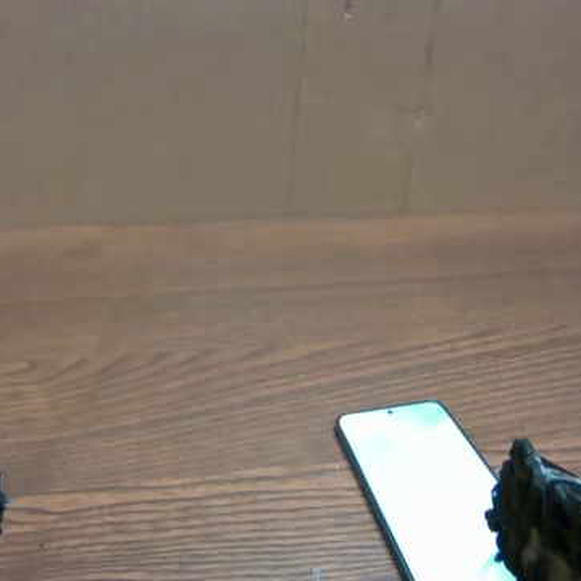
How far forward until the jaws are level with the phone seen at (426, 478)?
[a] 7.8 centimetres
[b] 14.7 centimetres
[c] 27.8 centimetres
[b]
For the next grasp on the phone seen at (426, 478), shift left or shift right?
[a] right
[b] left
[a]
